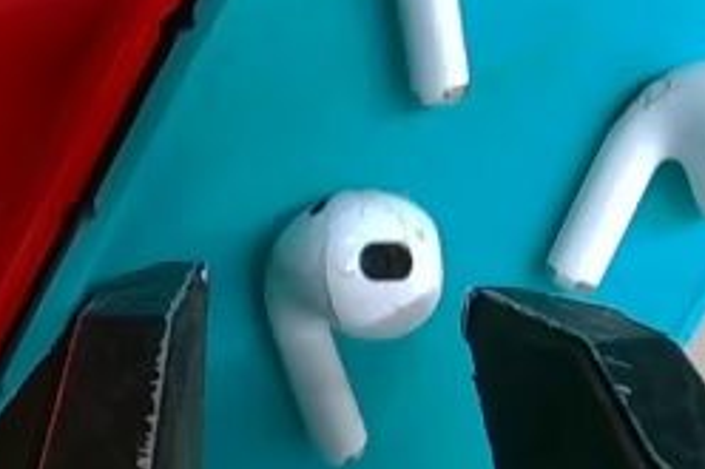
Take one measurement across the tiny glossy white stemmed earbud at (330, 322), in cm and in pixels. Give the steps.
Real span ≈ 2.4 cm
Opposite edges: (295, 393), (395, 196)
Apparent span = √((395 − 295)² + (393 − 196)²) = 221 px
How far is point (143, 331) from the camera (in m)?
0.08
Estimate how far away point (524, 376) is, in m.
0.09
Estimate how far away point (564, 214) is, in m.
0.12
